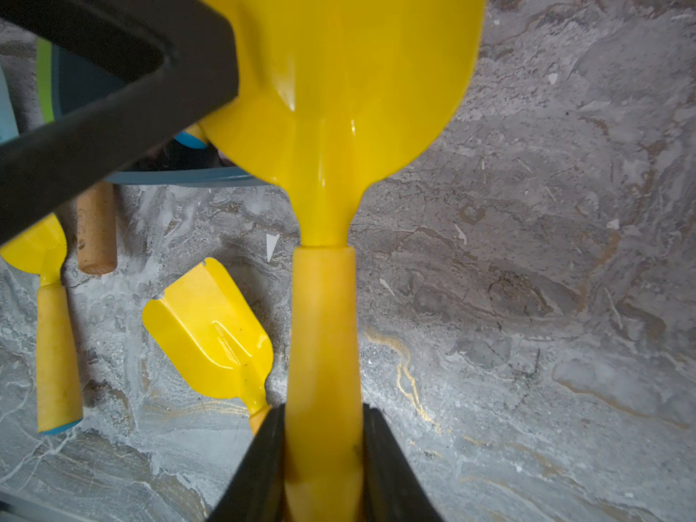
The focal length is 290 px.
Query: Answer this for the image: the desk at pixel <558, 271> closer to the camera than the yellow shovel at pixel <332, 90>?
(a) Yes (b) No
Result: b
